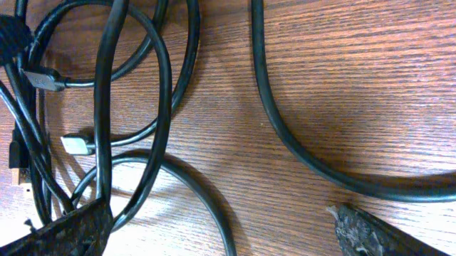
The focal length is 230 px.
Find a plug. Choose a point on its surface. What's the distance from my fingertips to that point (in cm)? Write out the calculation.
Where the fingertips would meet: pixel (225, 212), depth ≈ 9.5 cm
Plug: pixel (75, 142), depth ≈ 15.9 cm
Ahead = object depth - fingertip depth = 15.9 - 9.5 = 6.4 cm
Right of the fingertips ≈ -10.4 cm
Down from the fingertips ≈ -2.4 cm
Straight-line distance = sqrt(ahead^2 + right^2 + down^2) = sqrt(6.4^2 + (-10.4)^2 + (-2.4)^2) = 12.4 cm
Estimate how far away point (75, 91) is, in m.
0.164
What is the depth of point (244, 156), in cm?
11.6
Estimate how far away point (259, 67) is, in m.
0.107
